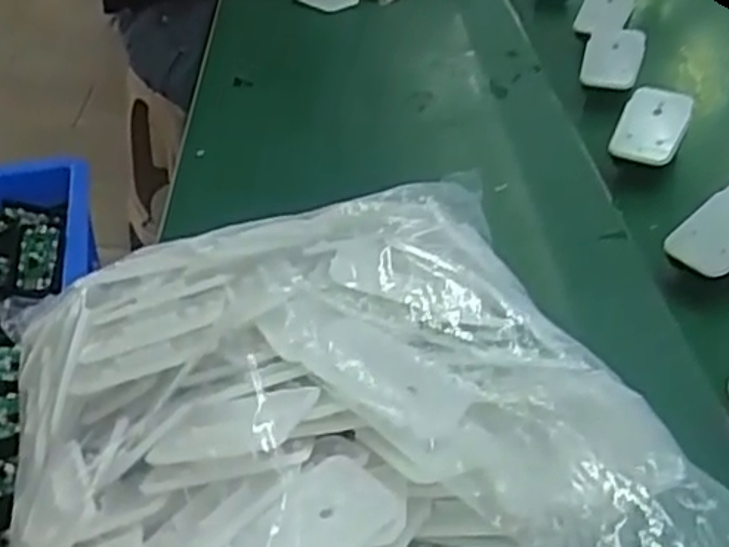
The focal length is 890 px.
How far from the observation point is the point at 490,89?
65.5 cm

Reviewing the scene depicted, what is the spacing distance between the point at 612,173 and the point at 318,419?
334mm

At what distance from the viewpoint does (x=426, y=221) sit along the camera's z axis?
0.438 metres

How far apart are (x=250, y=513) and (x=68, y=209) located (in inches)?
24.96

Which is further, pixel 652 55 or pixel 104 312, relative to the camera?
pixel 652 55

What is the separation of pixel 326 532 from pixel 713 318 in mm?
275

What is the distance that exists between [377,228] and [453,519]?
0.494 feet

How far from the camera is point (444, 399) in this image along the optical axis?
0.353m

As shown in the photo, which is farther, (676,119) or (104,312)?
(676,119)

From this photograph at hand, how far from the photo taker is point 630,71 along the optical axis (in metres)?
0.662

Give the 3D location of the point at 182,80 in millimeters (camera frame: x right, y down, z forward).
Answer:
(-258, -273, 1255)

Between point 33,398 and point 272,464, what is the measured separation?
0.454 ft

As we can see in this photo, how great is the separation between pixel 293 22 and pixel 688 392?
1.760 feet

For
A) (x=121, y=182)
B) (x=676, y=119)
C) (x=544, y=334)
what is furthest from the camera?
(x=121, y=182)

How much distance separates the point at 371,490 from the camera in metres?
0.331

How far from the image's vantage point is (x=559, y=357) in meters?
0.372

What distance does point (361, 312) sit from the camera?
1.253 feet

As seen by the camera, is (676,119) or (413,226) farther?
(676,119)

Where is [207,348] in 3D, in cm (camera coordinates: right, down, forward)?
(-6.8, 3.3, 38.7)

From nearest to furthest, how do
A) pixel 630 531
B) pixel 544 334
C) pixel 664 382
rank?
pixel 630 531, pixel 544 334, pixel 664 382

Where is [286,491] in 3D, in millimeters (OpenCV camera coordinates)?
(-29, 82, 332)

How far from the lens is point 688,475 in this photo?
0.283 m

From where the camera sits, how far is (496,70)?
2.199ft
